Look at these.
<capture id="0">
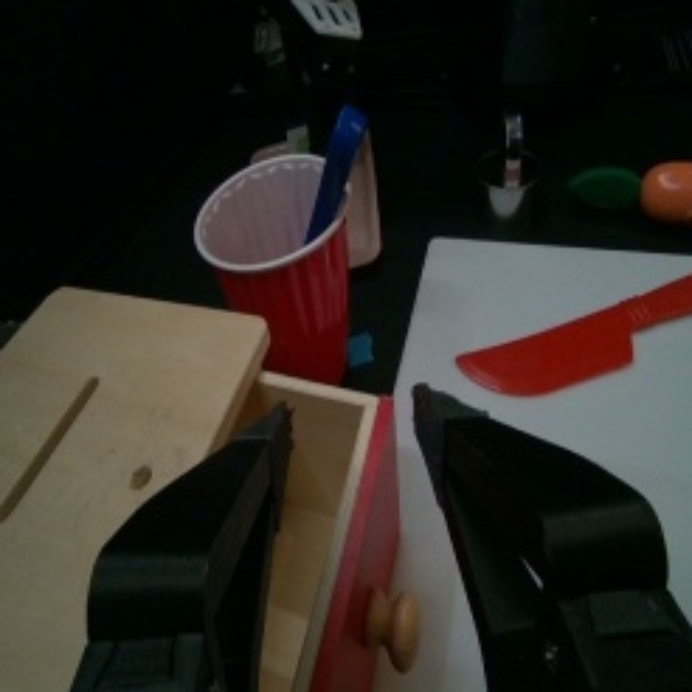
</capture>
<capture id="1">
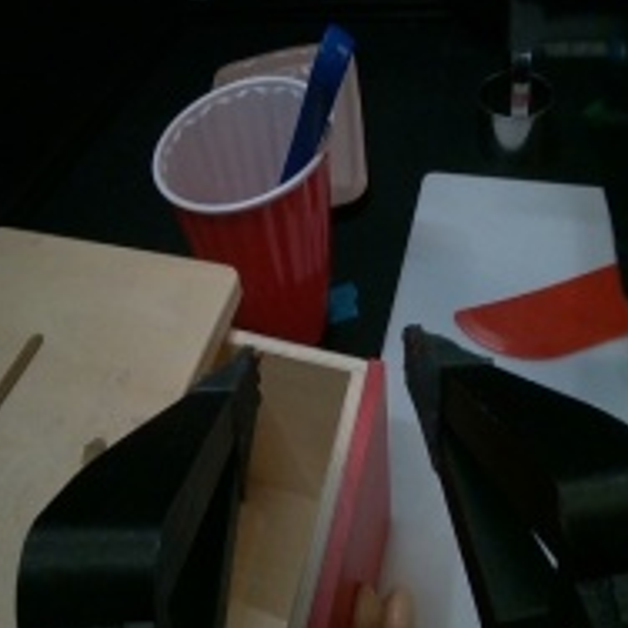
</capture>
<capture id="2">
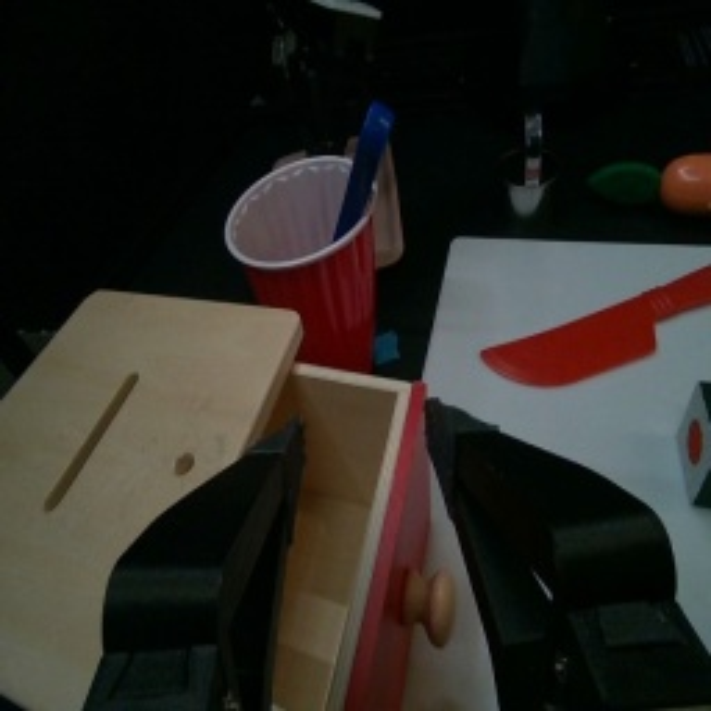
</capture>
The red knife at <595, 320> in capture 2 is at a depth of 11.3 in.
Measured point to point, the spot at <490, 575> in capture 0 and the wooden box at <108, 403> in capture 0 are 6.5 in apart.
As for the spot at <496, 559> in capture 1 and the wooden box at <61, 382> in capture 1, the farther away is the wooden box at <61, 382> in capture 1.
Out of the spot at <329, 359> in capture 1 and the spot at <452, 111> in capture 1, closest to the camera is the spot at <329, 359> in capture 1.
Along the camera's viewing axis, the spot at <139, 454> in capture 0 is 6.8 in out.
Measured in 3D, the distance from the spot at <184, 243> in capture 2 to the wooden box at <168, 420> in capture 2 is 13.3 in.
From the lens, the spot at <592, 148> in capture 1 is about 14.1 in away.
